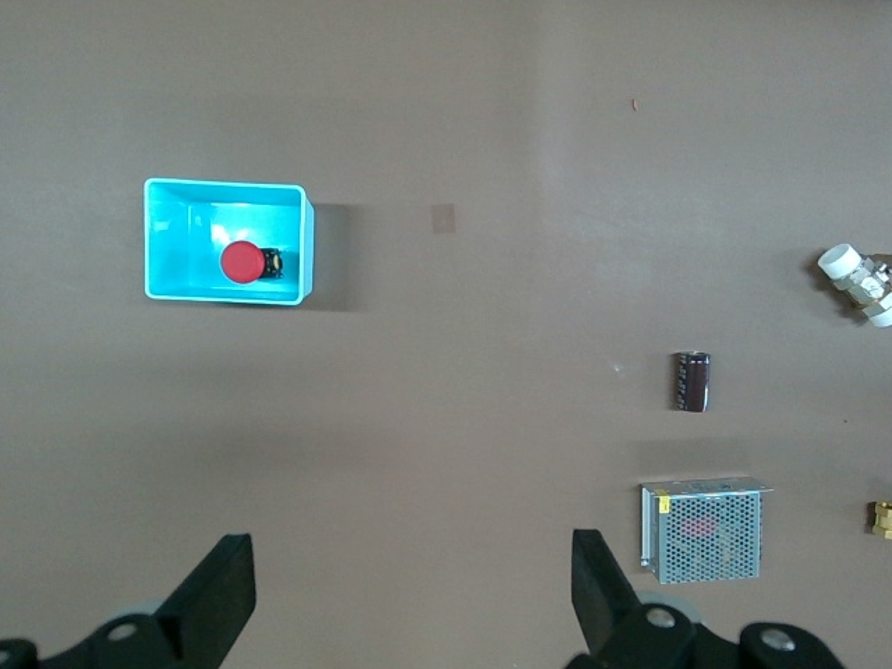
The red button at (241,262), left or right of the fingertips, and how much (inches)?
7.0 inches left

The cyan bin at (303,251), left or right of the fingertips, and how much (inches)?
5.0 inches left

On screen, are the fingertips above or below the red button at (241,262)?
below

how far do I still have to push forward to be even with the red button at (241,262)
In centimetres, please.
about 32.8 centimetres

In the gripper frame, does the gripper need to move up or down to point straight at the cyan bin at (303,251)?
up

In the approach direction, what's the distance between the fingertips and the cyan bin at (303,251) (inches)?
about 13.8 inches

